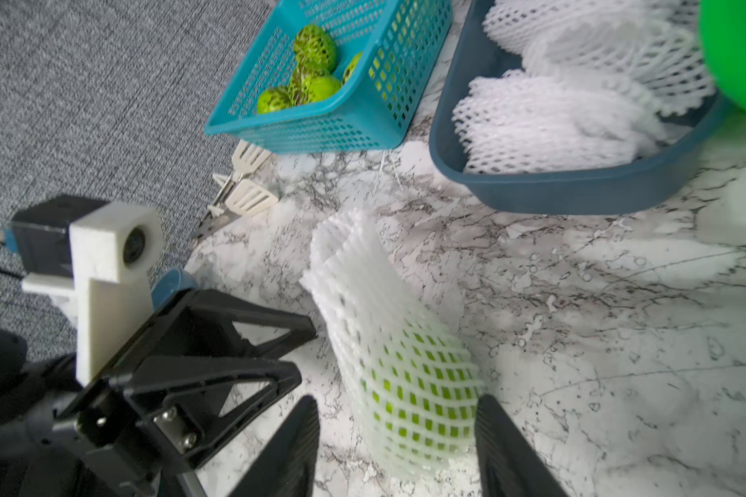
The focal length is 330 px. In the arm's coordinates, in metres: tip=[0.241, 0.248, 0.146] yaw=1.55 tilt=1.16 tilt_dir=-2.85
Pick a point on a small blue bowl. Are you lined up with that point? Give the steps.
Small blue bowl: pixel (632, 187)
Going straight down, the gripper lands at: (542, 444)
Gap right in the picture ~ 0.086 m
Gap up in the picture ~ 0.105 m
Picture right, in the arm's axes = (cos(yaw), sin(yaw)) = (cos(1.55), sin(1.55)) = (0.021, 1.000)
Picture up, in the arm's axes = (-sin(yaw), cos(yaw)) = (-1.000, 0.021)
Move = gap right * picture right + gap up * picture up = 0.086 * (0.021, 1.000) + 0.105 * (-1.000, 0.021) = (-0.103, 0.088) m
Target = tip + move = (0.241, 0.248) + (-0.103, 0.088) = (0.138, 0.336) m
Distance to move = sqrt((-0.103)**2 + 0.088**2) = 0.135 m
Lined up (within 0.02 m)? 0.135 >= 0.02, so no
